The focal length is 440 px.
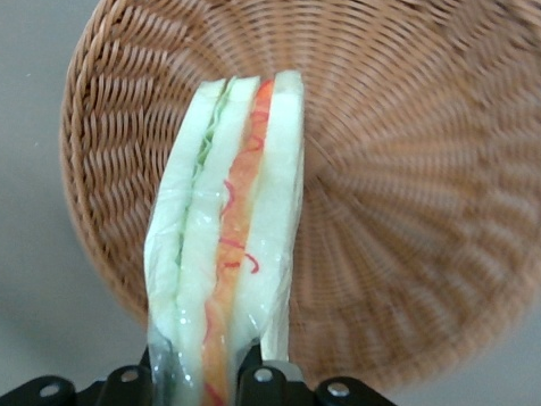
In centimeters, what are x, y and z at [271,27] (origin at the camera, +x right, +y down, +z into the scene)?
(0.0, -10.8, 27.0)

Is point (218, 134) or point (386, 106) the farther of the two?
point (386, 106)

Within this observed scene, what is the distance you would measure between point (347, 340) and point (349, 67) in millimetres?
178

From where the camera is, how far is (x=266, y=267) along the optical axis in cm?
14.8

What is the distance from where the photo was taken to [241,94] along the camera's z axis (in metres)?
0.188

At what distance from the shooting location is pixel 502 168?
264mm

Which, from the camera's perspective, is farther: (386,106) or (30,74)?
(30,74)

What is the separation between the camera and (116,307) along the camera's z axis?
348 millimetres

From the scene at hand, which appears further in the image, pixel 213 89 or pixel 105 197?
pixel 105 197

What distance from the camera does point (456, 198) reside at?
0.282 metres

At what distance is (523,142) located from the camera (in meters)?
0.249

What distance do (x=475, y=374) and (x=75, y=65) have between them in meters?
0.340

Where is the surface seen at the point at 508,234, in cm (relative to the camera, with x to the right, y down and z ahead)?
(13.6, 1.8, 26.1)

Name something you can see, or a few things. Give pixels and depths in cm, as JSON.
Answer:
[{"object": "basket", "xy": [421, 147], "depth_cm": 27.8}, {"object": "sandwich", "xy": [227, 249], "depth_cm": 14.8}]

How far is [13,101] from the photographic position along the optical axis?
0.312 metres

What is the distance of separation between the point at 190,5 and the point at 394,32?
0.403 ft

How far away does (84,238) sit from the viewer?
0.904 ft

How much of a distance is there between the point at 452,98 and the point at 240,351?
0.682ft
